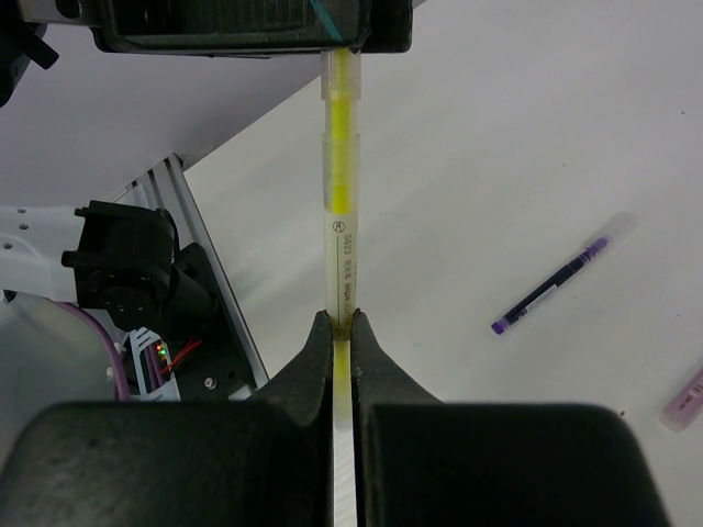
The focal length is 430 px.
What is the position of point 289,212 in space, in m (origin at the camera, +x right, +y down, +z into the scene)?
(-0.068, -0.059, 0.485)

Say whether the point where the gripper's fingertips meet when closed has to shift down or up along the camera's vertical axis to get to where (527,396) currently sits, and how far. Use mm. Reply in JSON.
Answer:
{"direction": "down", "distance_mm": 72}

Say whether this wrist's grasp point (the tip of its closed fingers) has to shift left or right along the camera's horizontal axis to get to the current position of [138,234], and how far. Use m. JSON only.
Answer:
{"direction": "left", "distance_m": 0.168}

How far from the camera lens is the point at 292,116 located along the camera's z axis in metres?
0.58

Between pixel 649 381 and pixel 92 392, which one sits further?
pixel 92 392

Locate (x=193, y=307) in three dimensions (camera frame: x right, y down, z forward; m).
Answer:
(-0.147, 0.041, 0.406)

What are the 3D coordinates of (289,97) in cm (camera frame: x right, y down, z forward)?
(-9.4, -26.2, 67.1)

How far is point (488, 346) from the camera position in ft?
1.08

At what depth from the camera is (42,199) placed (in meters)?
0.61

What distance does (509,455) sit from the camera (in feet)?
0.11

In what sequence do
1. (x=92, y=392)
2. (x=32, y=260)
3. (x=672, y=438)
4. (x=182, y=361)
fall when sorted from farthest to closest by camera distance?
(x=92, y=392) > (x=182, y=361) > (x=32, y=260) > (x=672, y=438)

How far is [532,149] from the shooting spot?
1.336ft

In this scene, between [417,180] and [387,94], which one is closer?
[417,180]

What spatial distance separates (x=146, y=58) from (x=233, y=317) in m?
0.37

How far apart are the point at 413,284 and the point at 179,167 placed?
16.58 inches

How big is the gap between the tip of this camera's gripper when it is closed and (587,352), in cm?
23.1

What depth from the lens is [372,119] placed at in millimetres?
516

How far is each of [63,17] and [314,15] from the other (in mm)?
77

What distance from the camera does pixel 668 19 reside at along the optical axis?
1.401 ft

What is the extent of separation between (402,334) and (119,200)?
1.626ft

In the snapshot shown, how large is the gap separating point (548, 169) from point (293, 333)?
0.910 feet

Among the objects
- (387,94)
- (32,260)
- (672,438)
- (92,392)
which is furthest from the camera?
(387,94)

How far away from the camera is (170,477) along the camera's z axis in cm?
3.2

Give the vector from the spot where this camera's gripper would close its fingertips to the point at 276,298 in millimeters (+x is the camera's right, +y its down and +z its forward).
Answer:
(-71, 13, 281)

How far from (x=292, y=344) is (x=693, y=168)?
0.36m

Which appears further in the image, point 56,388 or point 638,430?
point 56,388

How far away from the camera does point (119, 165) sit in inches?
24.68
